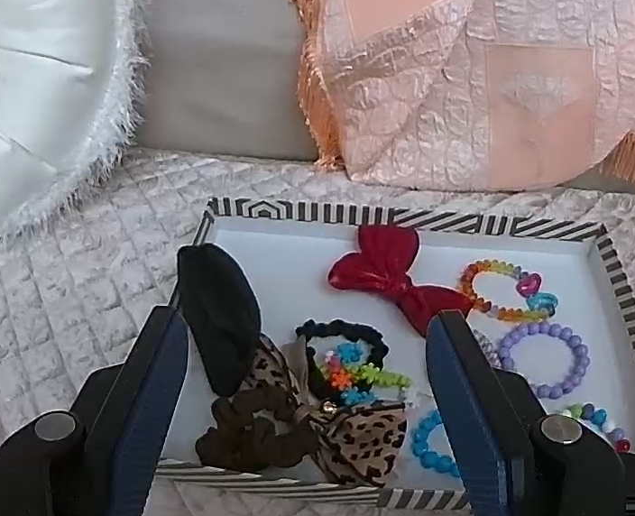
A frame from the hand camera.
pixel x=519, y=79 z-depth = 45.4 cm
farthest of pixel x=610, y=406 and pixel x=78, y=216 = Pixel x=78, y=216
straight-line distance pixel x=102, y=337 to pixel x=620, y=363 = 38.1 cm
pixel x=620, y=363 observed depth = 36.2 cm
